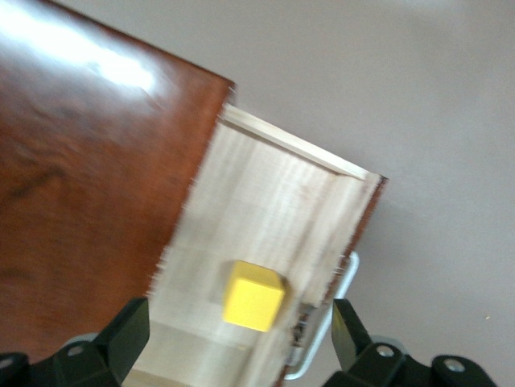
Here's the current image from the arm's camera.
The gripper's remaining advance to be level with the block is 139 mm.
The lateral move that lines the hand up with the block is 5 mm right.
